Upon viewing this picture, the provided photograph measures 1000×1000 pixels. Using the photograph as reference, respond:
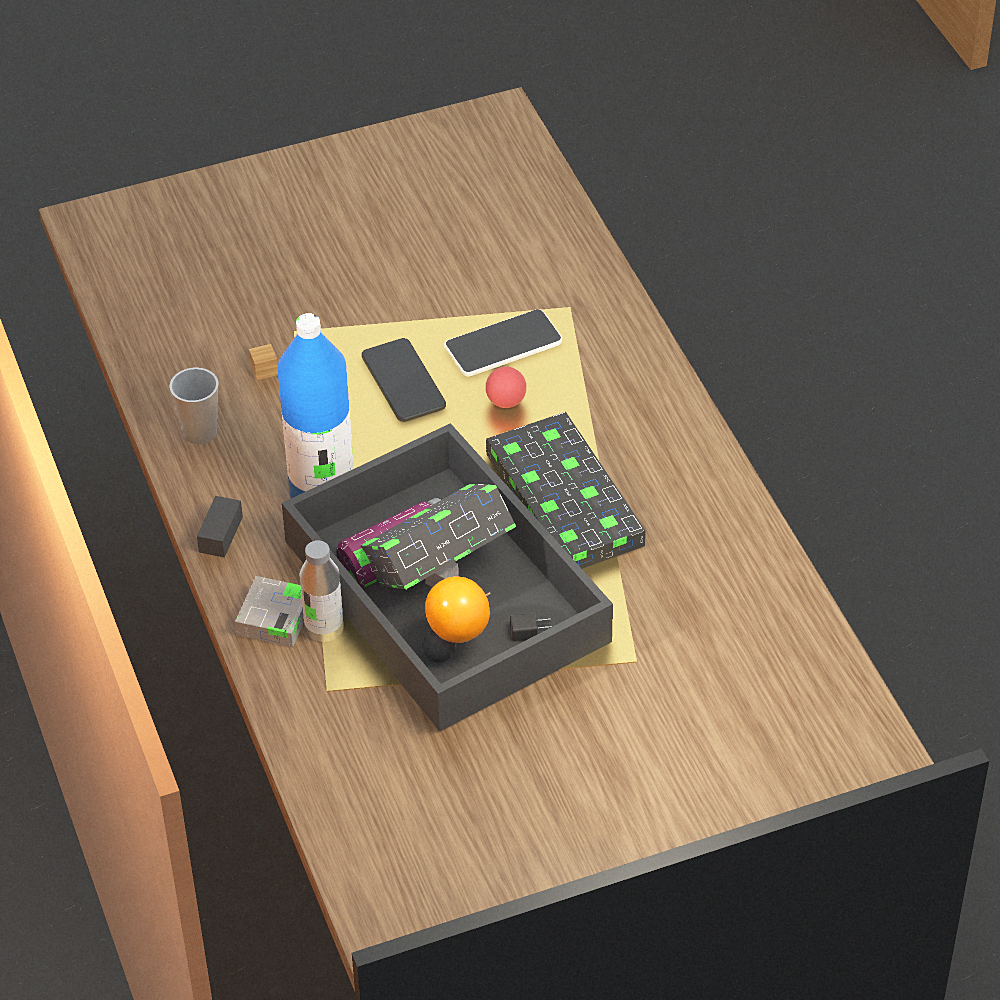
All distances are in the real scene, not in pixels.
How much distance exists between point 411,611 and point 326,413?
0.28 m

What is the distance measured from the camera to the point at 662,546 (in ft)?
12.25

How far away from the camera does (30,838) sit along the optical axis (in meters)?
4.21

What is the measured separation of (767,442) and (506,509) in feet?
4.01

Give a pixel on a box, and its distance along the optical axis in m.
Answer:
(566, 489), 3.757 m

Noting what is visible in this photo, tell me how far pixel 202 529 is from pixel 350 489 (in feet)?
0.66

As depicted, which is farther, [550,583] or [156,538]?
[156,538]

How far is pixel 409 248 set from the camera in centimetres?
413.0

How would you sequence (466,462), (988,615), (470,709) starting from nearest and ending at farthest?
(470,709), (466,462), (988,615)

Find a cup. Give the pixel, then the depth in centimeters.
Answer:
[196, 403], 379.7 centimeters

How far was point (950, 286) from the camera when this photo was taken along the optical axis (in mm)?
4990

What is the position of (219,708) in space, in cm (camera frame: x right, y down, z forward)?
(-43.1, 32.1, 437.0)

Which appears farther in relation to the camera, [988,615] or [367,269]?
[988,615]

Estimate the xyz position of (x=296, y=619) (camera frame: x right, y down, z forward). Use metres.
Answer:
(-0.259, 0.152, 3.618)

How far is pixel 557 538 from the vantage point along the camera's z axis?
12.133 feet

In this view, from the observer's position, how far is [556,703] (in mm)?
3557

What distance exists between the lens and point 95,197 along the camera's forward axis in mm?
4214

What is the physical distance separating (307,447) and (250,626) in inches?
9.78

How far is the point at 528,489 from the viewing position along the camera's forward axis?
12.328 feet
